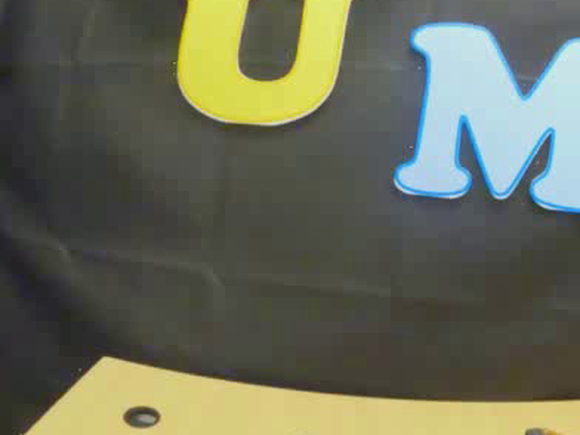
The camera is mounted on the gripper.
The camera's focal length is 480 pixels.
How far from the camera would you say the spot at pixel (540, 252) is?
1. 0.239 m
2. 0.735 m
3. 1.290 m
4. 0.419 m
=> 2
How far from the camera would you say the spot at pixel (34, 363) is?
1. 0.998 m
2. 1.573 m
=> 1
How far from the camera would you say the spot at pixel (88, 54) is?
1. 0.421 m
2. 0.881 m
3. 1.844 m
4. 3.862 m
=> 2
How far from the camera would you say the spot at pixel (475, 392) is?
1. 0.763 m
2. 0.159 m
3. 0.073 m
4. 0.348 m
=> 1
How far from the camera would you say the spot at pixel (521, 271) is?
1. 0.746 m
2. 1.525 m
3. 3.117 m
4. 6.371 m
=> 1
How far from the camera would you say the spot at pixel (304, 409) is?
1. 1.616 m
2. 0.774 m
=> 2
